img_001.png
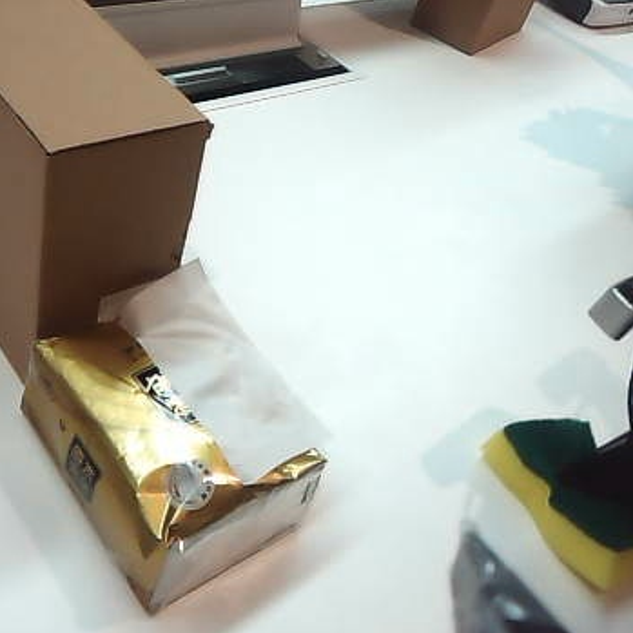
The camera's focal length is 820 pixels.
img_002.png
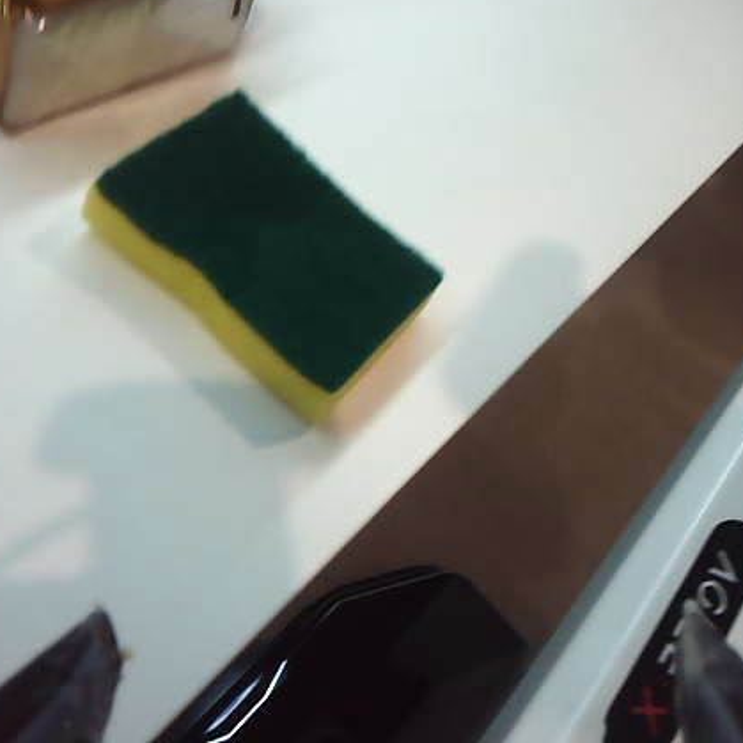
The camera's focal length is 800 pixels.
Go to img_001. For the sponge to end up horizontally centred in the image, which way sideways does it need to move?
left
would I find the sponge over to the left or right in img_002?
left
